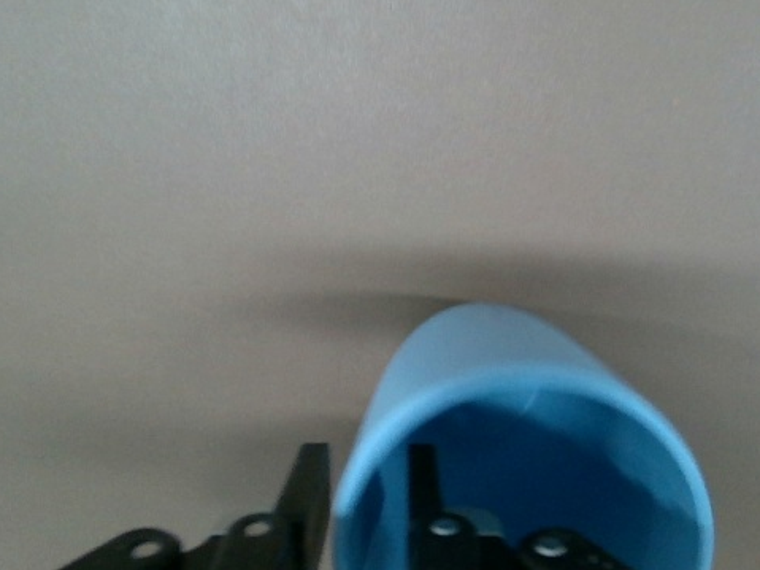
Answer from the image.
What's the horizontal offset of the blue cup from the tool tip in this view?
A. 0.058 m right B. 0.058 m left
=> A
Is the blue cup beyond where the jaws end up after a 0.019 m advance along their pointing direction?
A. No B. Yes
=> B
